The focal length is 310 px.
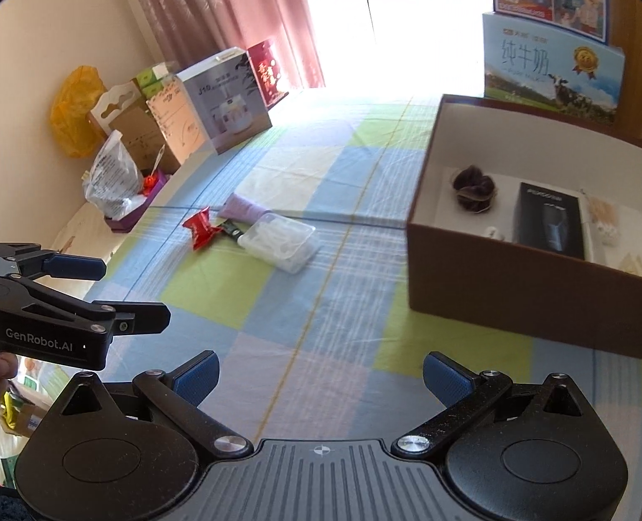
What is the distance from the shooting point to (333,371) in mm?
275

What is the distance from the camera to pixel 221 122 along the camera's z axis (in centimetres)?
55.9

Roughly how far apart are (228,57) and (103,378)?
0.57m

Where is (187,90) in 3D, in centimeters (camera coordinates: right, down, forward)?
(-24.5, -31.8, 48.0)

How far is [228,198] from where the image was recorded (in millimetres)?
477

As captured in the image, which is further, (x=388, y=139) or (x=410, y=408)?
(x=388, y=139)

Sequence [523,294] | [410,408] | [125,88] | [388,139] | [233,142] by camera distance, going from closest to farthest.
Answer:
[523,294] < [410,408] < [388,139] < [233,142] < [125,88]

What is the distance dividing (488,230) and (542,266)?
134 mm

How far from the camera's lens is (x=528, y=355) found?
234mm

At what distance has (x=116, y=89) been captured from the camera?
1.17 meters

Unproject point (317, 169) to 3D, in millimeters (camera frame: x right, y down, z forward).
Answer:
(-6, -144, 483)

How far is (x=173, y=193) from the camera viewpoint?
0.56 m

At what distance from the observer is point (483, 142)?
36.0 centimetres

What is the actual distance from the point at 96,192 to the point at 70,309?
122.5 centimetres

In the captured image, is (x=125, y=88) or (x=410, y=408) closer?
(x=410, y=408)

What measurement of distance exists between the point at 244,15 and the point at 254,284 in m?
1.60

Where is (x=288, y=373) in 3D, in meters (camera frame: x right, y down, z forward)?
(-0.031, 0.106, 0.283)

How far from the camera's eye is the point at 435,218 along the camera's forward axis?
361 mm

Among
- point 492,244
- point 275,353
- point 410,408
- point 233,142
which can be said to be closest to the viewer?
point 492,244

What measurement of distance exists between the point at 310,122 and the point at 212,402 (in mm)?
542

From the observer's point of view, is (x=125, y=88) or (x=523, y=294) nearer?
(x=523, y=294)

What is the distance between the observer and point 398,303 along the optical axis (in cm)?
30.6

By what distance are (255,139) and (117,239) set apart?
801mm
